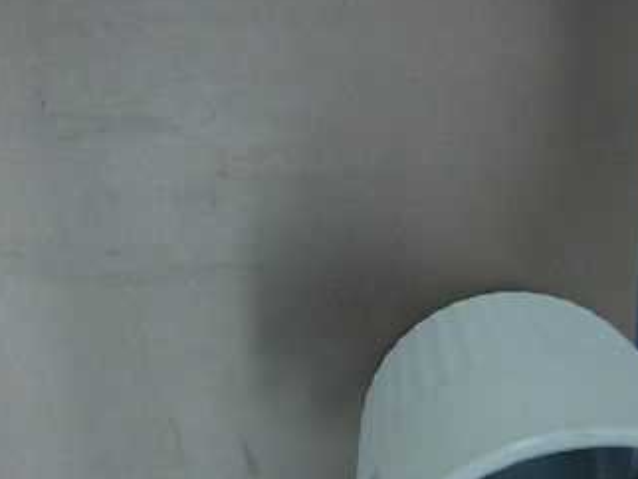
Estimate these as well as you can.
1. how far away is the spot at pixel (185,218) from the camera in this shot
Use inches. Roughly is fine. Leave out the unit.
9
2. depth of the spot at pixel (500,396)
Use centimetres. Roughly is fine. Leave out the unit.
16
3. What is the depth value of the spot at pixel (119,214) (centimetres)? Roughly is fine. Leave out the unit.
23
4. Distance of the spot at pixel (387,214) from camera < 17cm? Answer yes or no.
no
